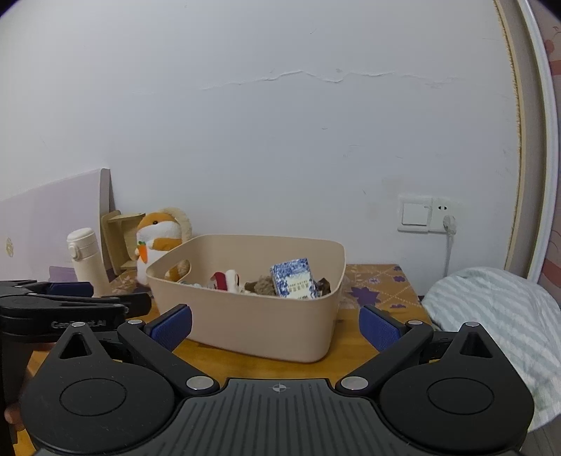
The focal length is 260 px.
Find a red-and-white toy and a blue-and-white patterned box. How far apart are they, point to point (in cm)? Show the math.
Red-and-white toy: at (224, 280), depth ≈ 41.1 cm
Blue-and-white patterned box: at (293, 283), depth ≈ 32.5 cm
Difference in the image plane ≈ 10.6 cm
Depth difference = 41.1 - 32.5 = 8.6 cm
Distance = sqrt(difference in the image plane^2 + depth difference^2) = sqrt(10.6^2 + 8.6^2) = 13.6 cm
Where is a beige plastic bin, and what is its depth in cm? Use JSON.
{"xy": [259, 323], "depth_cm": 31.5}
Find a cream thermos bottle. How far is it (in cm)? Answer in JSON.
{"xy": [86, 260], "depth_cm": 39.1}
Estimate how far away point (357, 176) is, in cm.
57.1
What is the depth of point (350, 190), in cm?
58.5
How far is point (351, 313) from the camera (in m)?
0.450
